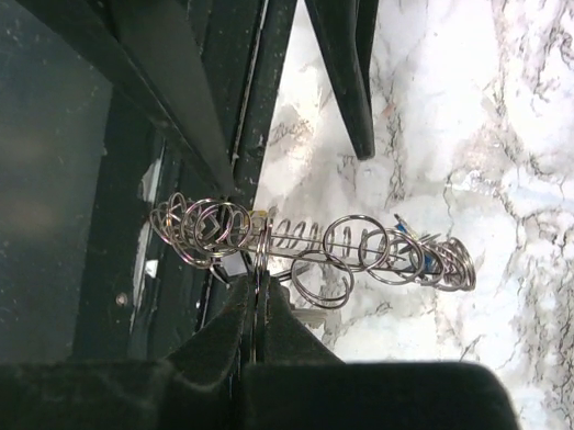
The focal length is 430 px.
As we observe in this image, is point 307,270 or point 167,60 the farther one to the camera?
point 307,270

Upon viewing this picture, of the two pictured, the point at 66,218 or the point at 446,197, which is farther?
the point at 66,218

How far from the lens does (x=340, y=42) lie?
0.364 ft

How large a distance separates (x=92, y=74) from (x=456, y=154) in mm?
328

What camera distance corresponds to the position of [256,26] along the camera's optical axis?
36.5 centimetres

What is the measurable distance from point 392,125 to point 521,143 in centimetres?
9.3

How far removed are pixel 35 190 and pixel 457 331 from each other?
40.3cm

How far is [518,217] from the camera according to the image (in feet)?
1.038

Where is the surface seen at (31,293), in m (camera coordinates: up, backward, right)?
(-0.078, -0.418, -0.254)

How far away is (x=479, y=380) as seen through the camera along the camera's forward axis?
33 mm

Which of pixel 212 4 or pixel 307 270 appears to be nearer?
pixel 307 270

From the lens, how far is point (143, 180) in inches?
15.23

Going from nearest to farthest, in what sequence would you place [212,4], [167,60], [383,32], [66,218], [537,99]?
[167,60]
[537,99]
[383,32]
[212,4]
[66,218]

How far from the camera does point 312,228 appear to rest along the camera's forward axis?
1.141ft

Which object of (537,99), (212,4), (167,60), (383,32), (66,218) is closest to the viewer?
(167,60)

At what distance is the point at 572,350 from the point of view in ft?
1.011

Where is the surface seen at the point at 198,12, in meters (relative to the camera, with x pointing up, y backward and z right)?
(0.175, -0.374, -0.077)

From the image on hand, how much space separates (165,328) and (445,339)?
239 mm

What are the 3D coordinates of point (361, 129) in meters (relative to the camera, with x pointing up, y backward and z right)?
(0.025, -0.129, 0.022)

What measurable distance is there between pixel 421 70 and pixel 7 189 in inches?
15.88

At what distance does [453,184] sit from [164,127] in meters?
0.254

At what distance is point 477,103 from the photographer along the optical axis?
323mm

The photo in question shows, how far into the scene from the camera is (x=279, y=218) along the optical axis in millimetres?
359
